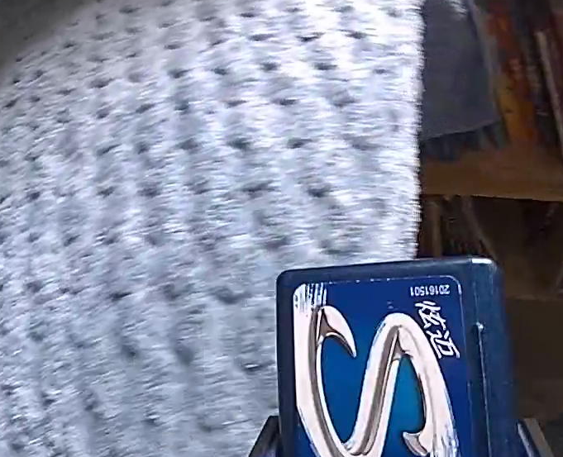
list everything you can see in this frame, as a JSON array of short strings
["white textured fabric", "dark blue box with a large S on its label", "wooden shelf", "dark grey-blue cloth", "row of upright items on the shelf, maybe books", "dark gripper tips"]
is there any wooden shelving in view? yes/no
Yes, on the right side.
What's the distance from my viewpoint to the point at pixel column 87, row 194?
24 cm
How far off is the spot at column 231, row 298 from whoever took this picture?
19 cm
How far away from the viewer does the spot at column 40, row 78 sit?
31 cm
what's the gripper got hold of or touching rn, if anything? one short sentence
It appears to be holding a dark blue box with a glossy label between its jaws.
